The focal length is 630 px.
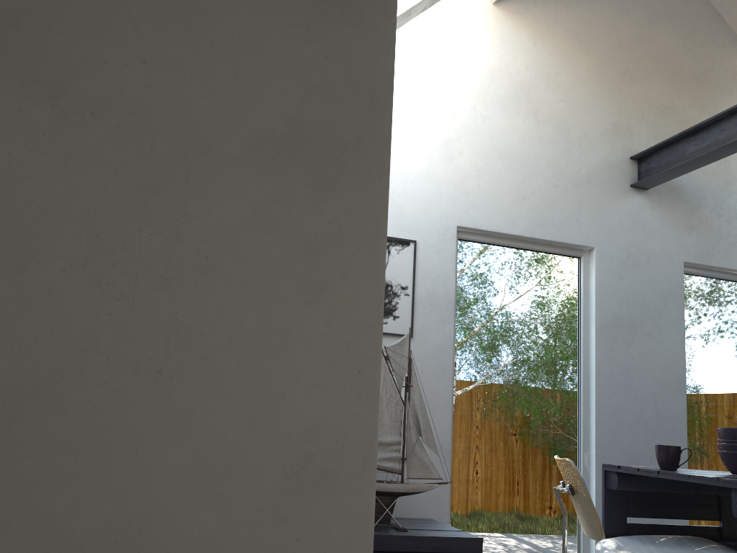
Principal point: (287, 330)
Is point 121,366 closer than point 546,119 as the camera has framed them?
Yes

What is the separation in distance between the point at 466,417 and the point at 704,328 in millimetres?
1902

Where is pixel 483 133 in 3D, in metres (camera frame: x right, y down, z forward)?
(1.22, -1.23, 3.95)

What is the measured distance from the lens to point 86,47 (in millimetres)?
1591

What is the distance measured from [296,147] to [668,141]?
3.30 meters

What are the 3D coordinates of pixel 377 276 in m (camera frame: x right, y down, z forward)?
(0.24, -0.15, 1.71)

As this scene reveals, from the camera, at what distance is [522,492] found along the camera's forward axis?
3.83 metres

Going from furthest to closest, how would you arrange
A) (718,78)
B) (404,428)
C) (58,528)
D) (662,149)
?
(718,78) > (662,149) > (404,428) > (58,528)

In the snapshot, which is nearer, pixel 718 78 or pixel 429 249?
pixel 429 249

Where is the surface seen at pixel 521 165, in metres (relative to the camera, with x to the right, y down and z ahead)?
(1.47, -1.04, 3.99)

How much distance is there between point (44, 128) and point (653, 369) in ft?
12.9

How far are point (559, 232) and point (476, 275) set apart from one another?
622 millimetres

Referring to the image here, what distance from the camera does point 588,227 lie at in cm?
406

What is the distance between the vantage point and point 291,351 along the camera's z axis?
5.35 feet

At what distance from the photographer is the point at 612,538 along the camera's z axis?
2.89 meters

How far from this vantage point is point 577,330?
13.3 feet

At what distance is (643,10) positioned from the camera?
14.4ft

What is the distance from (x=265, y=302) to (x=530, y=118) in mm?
3186

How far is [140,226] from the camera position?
1.57 metres

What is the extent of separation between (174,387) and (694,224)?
418 centimetres

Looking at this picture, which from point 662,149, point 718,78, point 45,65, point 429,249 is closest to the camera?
point 45,65

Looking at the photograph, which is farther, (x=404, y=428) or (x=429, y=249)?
(x=429, y=249)

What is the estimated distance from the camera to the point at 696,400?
420 centimetres
